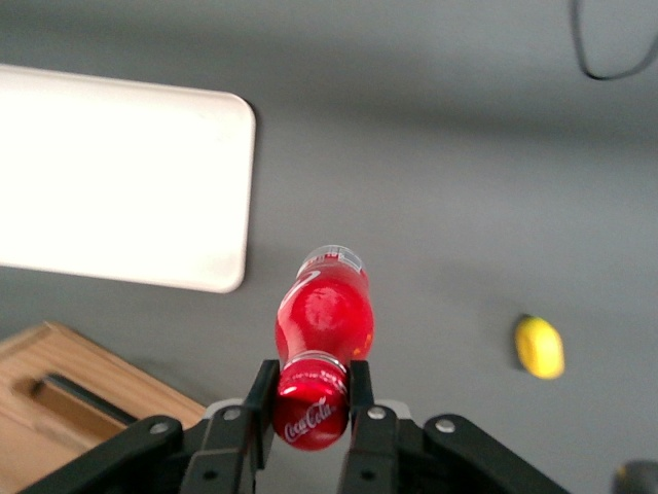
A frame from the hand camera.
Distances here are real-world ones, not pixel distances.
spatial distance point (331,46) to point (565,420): 64 cm.
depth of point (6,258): 56 cm.
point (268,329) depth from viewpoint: 58 cm.
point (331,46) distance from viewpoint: 50 cm.
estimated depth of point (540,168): 53 cm.
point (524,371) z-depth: 59 cm.
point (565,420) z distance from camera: 61 cm.
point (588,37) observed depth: 49 cm.
